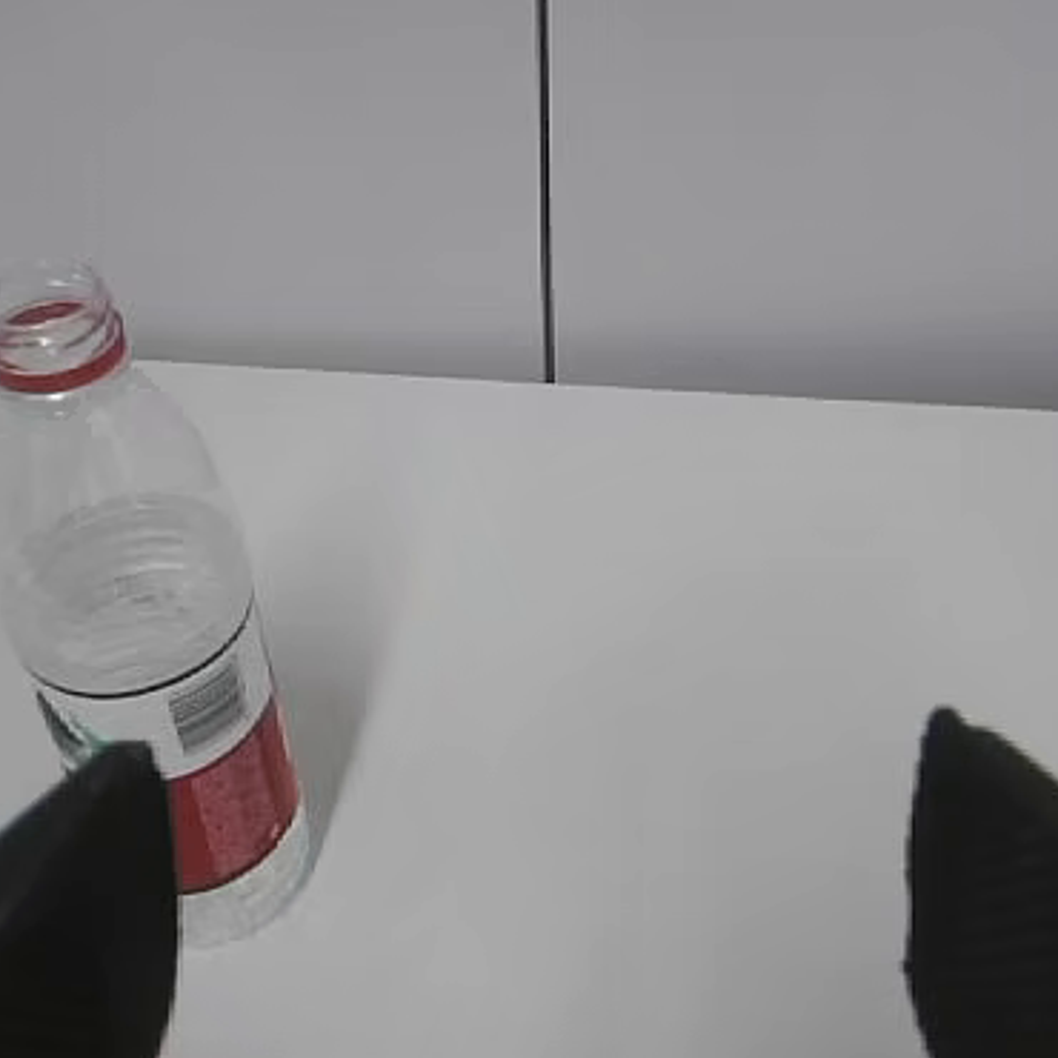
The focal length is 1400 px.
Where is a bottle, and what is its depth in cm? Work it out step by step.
Pixel: (152, 619)
Edges: (13, 640), (251, 567)
Apparent span = √((251 − 13)² + (640 − 567)²) = 249 px
Physical span ≈ 6.1 cm
Distance = focal length × physical span / apparent span = 1400 × 6.1 / 249 = 34.3 cm
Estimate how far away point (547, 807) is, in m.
0.48
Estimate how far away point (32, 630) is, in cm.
34.9
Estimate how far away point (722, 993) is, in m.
0.43
